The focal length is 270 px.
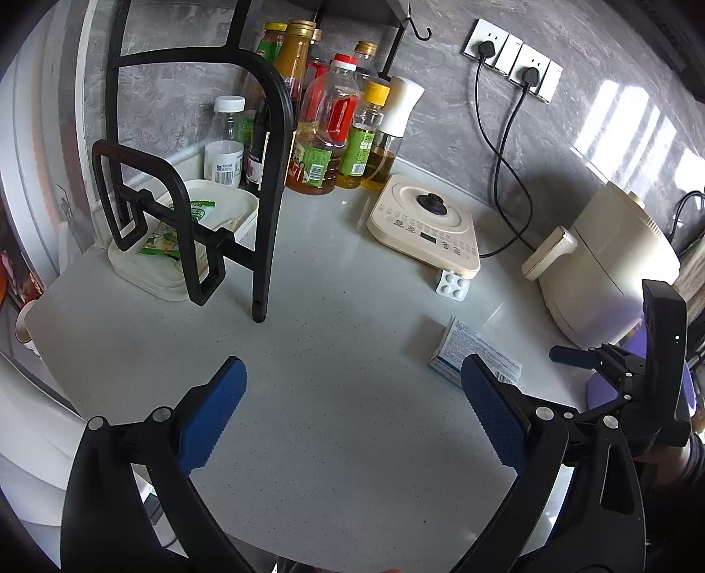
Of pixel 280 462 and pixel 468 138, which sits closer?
pixel 280 462

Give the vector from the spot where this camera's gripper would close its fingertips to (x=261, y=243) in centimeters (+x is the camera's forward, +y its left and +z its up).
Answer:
(3.7, 5.8, 6.0)

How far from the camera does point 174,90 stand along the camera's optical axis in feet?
0.674

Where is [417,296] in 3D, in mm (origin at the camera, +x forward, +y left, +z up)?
(315, -78, -16)

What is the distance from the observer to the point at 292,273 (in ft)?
0.926

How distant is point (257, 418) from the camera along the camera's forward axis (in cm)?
17.5

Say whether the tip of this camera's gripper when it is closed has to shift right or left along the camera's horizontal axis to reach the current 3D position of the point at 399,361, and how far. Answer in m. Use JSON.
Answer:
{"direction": "right", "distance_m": 0.045}

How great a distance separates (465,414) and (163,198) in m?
0.419

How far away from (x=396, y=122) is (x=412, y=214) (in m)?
0.164

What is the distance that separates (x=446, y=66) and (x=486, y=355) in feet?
1.540

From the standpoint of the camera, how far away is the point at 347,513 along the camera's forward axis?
0.142 meters

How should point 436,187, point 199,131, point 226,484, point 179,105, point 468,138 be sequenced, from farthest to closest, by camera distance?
point 436,187, point 468,138, point 199,131, point 179,105, point 226,484

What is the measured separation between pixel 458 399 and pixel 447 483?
0.086 metres

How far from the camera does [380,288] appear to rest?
12.01 inches

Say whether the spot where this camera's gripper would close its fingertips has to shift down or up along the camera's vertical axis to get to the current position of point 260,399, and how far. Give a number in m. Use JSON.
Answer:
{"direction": "down", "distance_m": 0.055}

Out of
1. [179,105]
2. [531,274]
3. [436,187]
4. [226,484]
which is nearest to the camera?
[226,484]

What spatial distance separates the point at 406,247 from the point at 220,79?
0.352 m

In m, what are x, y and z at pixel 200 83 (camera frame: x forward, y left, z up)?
(0.236, 0.194, 0.255)

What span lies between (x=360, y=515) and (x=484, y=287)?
340 mm

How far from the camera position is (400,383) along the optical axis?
9.09 inches

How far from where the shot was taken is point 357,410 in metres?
0.203

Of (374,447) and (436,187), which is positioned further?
(436,187)

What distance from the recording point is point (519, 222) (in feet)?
1.606

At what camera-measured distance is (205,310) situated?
219mm

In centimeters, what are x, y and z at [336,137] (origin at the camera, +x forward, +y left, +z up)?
(34.0, 2.2, 20.3)

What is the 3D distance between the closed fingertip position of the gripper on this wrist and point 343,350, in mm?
111

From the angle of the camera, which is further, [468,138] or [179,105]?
[468,138]
